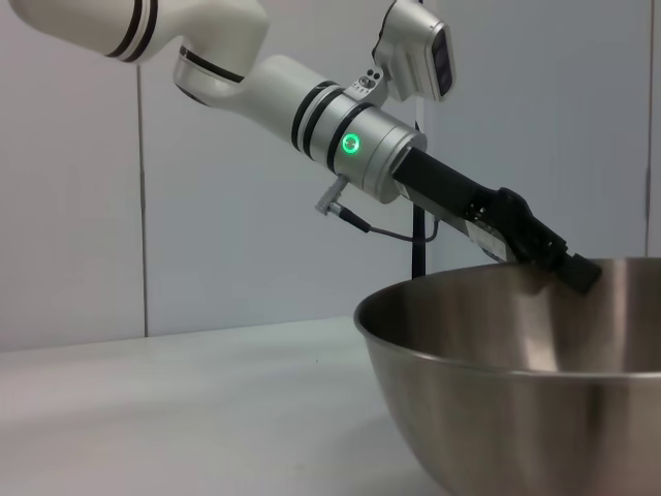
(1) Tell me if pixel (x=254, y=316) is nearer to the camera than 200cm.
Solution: yep
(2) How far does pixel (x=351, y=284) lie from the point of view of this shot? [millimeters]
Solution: 957mm
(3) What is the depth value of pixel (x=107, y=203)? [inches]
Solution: 30.9in
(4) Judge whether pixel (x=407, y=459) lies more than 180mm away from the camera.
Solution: yep
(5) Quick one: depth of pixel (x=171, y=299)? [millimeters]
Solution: 831mm
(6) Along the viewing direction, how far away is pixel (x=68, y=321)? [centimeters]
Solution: 77.4cm
